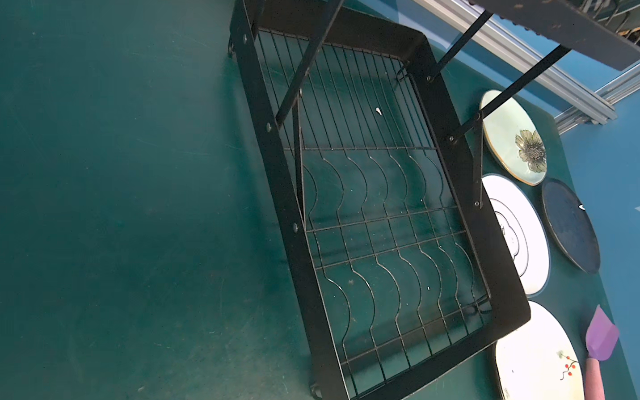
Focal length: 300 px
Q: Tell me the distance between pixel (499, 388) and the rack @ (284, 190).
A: About 0.368 metres
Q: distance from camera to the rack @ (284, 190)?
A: About 0.279 metres
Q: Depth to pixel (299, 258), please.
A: About 0.260 metres
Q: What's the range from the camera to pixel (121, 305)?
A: About 0.235 metres
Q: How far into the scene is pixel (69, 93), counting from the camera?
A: About 0.284 metres
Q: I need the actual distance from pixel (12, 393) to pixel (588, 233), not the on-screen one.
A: About 0.872 metres
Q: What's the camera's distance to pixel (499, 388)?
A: About 0.356 metres
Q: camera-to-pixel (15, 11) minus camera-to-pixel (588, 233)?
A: About -0.306 metres
